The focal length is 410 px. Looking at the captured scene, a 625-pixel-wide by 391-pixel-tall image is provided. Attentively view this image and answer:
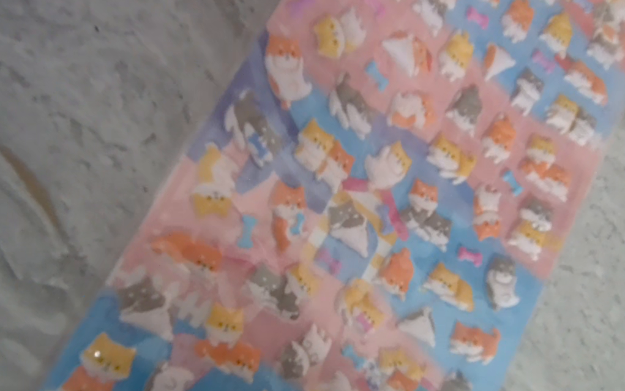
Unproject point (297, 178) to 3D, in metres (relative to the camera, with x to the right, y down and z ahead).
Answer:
(-0.003, -0.003, 0.097)

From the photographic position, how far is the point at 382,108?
104mm

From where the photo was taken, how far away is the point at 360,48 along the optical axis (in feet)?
0.345

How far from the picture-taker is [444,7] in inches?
4.42

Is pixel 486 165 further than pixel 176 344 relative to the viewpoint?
Yes

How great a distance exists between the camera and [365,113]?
10.3cm

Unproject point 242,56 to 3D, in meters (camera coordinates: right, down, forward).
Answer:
(-0.016, -0.029, 0.102)

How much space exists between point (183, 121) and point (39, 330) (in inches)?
1.98

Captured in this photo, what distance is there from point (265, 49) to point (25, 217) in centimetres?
6.1

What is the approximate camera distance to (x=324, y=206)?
9.8 centimetres

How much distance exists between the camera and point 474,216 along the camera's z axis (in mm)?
106

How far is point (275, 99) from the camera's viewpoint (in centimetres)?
9.9

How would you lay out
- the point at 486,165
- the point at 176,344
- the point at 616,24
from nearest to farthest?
the point at 176,344
the point at 486,165
the point at 616,24

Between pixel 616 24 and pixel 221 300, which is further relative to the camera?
pixel 616 24

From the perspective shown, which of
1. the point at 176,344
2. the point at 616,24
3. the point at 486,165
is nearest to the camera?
the point at 176,344

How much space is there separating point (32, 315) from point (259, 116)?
61mm

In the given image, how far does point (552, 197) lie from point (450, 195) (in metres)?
0.034

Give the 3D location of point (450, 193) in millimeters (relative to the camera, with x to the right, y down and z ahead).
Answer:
(36, 0, 105)

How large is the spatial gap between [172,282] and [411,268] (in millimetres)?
56

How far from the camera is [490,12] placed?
0.115 meters

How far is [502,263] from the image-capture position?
0.350 feet
